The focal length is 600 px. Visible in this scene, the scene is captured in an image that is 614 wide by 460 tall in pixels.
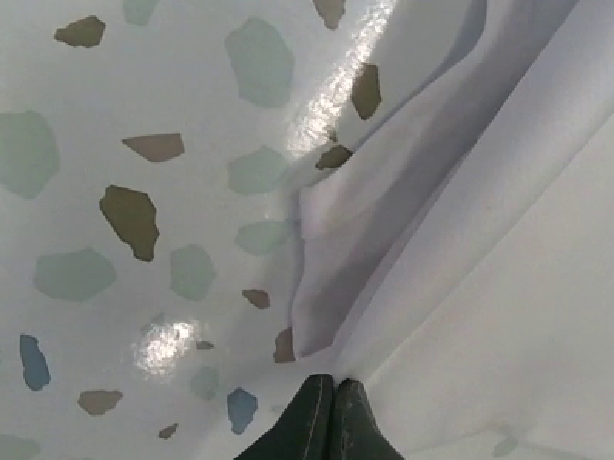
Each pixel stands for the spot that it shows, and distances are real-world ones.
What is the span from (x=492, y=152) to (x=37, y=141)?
0.359 ft

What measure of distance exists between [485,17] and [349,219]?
0.212ft

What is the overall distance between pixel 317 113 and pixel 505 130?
0.161 ft

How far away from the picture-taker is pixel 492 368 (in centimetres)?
19.2

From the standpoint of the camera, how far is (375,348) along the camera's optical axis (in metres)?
0.16

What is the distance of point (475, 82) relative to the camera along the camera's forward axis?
0.540ft

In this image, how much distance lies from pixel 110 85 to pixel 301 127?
0.05m

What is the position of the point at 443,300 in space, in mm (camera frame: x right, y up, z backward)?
(38, -19, -162)

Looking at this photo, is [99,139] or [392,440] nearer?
[99,139]

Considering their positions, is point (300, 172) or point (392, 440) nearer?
point (300, 172)

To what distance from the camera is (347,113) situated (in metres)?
0.16

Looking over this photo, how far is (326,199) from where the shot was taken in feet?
0.54

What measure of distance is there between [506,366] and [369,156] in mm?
88

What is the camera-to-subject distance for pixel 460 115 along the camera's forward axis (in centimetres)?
16.6

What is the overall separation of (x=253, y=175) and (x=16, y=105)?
5.5 cm

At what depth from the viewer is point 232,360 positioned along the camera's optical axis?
0.17 m

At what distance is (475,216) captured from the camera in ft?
0.50

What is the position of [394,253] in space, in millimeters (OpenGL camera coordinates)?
(25, -7, -172)

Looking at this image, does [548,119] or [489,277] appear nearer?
[548,119]

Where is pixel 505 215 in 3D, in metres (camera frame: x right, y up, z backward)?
(0.051, 0.004, -0.153)

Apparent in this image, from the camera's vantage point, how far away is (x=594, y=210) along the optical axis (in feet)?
0.60
